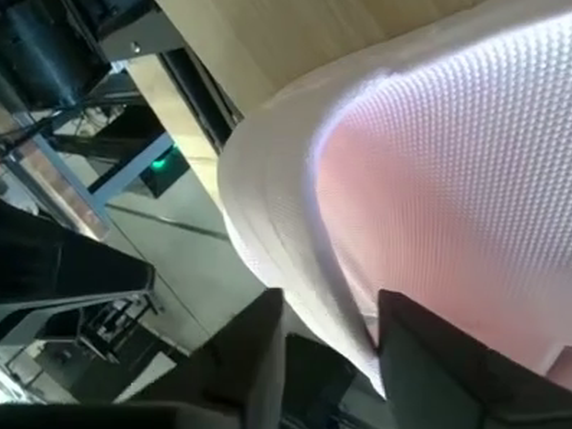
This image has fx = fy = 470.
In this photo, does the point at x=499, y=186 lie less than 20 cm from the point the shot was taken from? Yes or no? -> yes
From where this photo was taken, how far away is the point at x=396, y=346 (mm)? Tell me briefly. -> Looking through the camera, the point at x=396, y=346 is about 86 mm away.
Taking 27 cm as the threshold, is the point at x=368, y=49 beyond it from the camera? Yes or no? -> no
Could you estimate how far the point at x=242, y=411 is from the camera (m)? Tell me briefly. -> The point at x=242, y=411 sits 0.056 m from the camera.
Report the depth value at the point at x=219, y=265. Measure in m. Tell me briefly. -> Along the camera's viewing axis, the point at x=219, y=265 is 3.571 m out.
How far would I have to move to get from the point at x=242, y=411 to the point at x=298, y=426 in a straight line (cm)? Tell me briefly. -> The straight-line distance between the point at x=242, y=411 and the point at x=298, y=426 is 352.2 cm.
